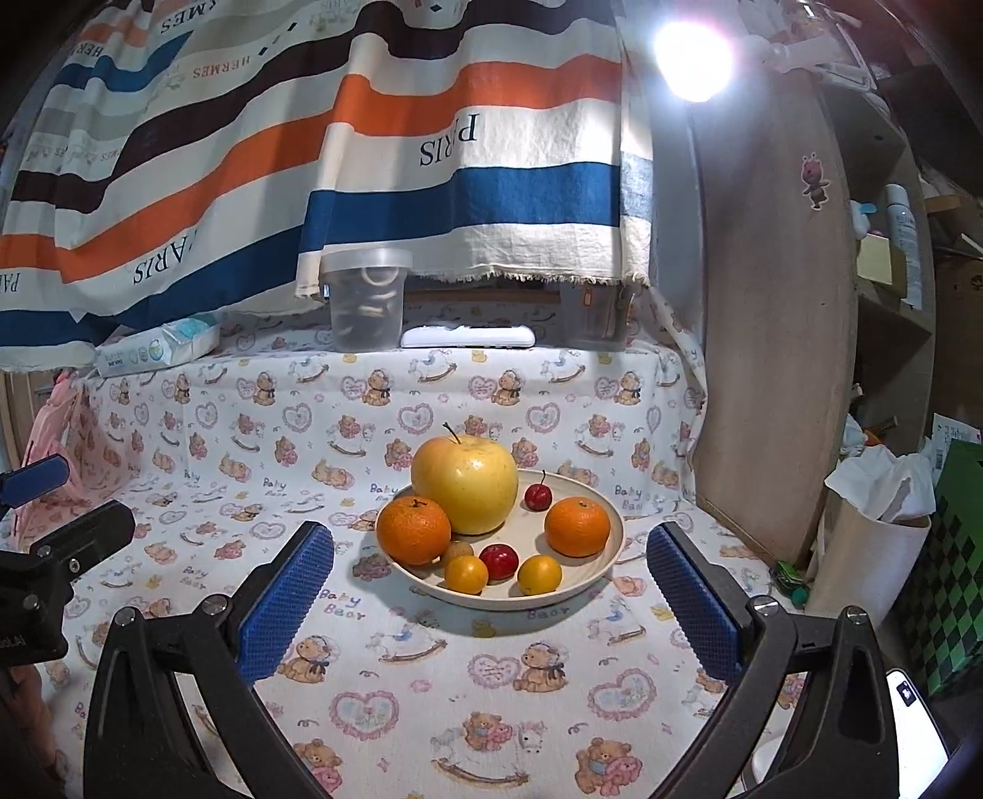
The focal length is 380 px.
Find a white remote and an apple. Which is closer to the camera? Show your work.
White remote: pixel (520, 337), depth ≈ 37.9 cm
Apple: pixel (469, 476), depth ≈ 27.5 cm
Comparison: 27.5 < 37.9
Closer: apple
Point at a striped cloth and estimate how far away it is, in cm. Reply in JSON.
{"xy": [298, 139], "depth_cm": 31.3}
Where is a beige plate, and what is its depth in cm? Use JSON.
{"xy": [520, 531], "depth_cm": 30.5}
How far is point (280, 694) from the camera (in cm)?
13.6
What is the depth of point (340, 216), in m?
0.38
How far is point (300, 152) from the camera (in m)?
0.32
